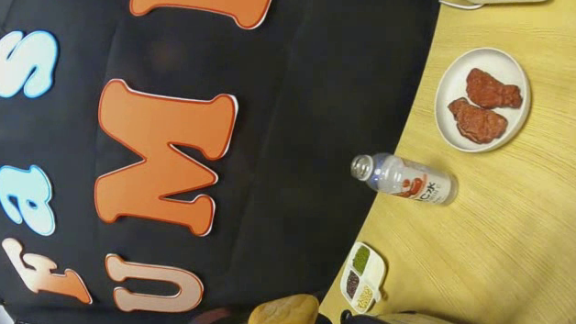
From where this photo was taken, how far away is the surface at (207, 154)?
614mm
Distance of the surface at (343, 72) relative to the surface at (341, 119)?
119mm
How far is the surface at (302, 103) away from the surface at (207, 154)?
236mm
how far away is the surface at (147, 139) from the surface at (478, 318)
713mm
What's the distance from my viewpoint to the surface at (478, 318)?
301mm
